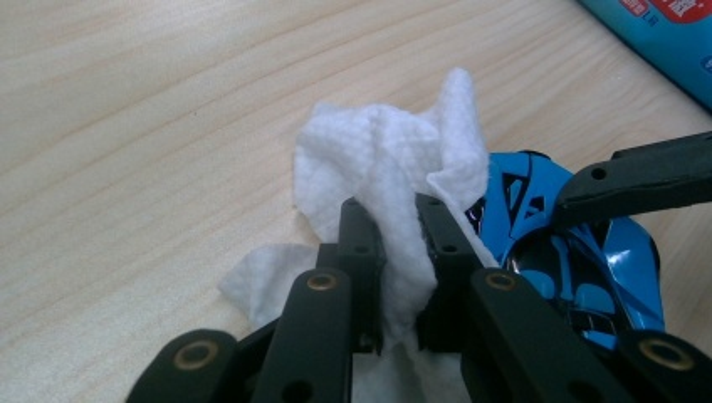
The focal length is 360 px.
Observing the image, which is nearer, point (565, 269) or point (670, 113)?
point (565, 269)

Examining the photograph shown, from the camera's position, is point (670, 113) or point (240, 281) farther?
point (670, 113)

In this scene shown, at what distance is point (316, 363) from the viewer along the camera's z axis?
2.00 inches

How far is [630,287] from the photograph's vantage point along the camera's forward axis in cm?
10.5

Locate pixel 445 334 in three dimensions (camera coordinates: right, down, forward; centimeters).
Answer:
(1.9, 2.8, 7.6)

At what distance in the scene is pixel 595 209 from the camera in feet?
0.294

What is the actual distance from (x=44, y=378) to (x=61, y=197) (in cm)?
4.6

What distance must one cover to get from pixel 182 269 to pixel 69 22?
9.3cm

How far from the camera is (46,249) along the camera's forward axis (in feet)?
0.312

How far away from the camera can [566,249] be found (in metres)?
0.104

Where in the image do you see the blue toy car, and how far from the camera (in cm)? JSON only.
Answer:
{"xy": [580, 259], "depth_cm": 10.4}

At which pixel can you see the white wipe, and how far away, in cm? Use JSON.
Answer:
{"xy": [382, 168], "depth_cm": 9.1}

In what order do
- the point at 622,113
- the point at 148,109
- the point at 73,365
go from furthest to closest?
the point at 622,113, the point at 148,109, the point at 73,365

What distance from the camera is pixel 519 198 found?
111 millimetres

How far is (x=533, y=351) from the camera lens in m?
0.051

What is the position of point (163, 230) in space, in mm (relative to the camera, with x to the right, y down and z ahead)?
(-55, 9, 103)

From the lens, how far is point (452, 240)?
0.075 metres

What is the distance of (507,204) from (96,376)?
4.65 inches

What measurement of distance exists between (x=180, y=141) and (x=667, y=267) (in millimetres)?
185
